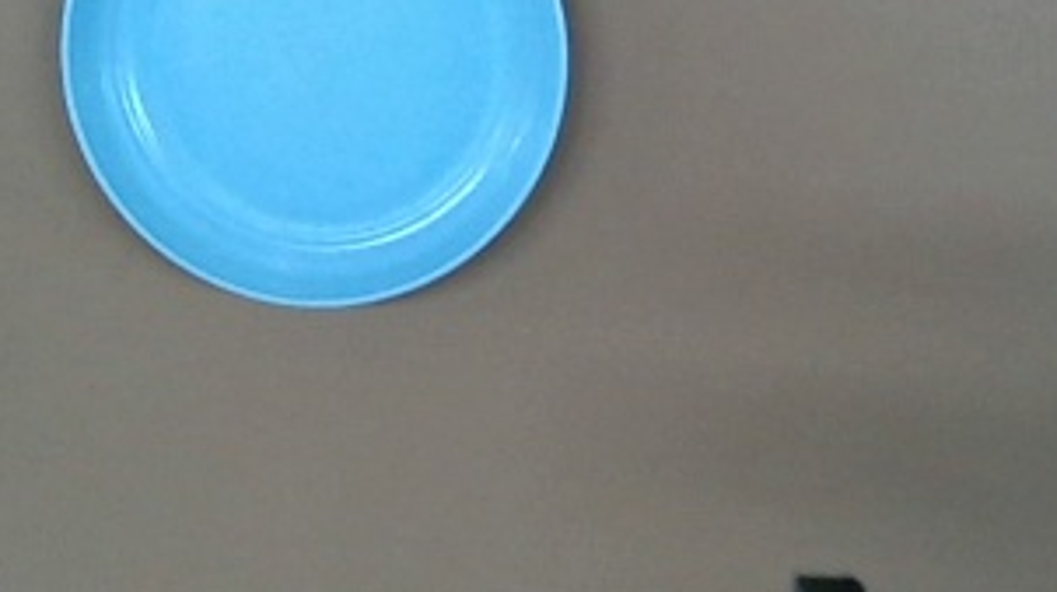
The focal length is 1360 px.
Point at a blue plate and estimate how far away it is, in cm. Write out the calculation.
Position in the image: (313, 54)
Edges: (61, 56), (568, 56)
Apparent size = 568 - 61 = 507 px
Real size ≈ 20.2 cm
Depth = focal length × real size / apparent size = 1360 × 20.2 / 507 = 54.2 cm
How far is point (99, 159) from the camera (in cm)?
54.4
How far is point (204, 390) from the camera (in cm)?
57.5
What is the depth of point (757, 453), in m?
0.574
